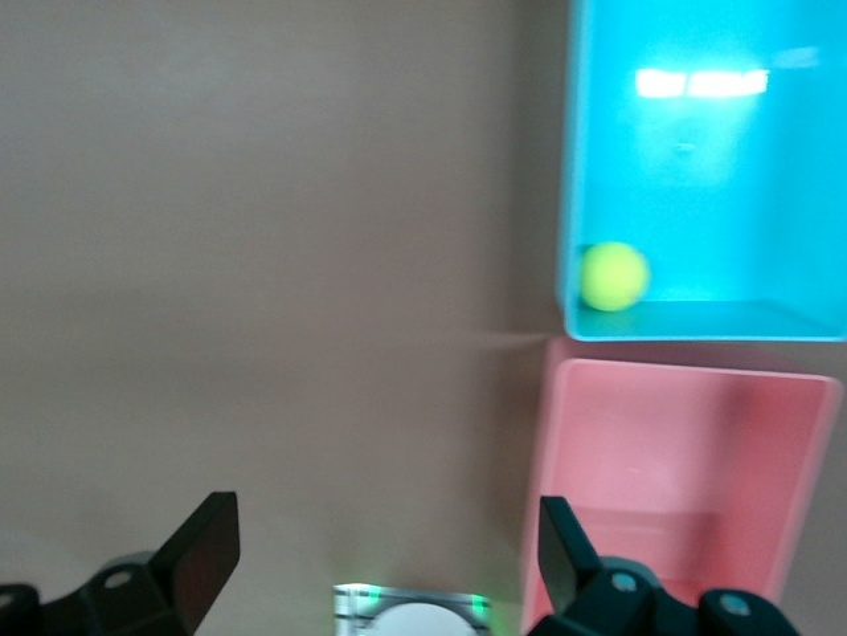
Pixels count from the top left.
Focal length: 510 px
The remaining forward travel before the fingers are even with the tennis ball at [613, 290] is 30.4 centimeters.
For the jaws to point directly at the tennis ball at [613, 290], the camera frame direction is up.
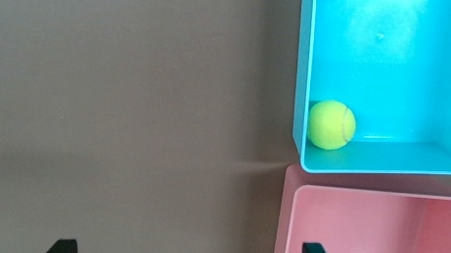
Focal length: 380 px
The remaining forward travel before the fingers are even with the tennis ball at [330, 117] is 34.6 centimeters.
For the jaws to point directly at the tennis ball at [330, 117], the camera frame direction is up.
